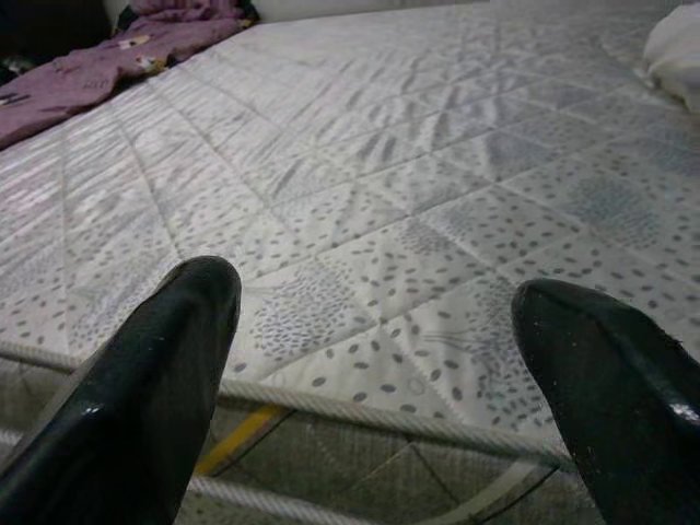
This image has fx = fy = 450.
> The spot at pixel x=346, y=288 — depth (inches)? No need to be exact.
Around 13 in.
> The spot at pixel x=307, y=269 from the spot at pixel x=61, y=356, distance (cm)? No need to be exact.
Just about 18 cm.
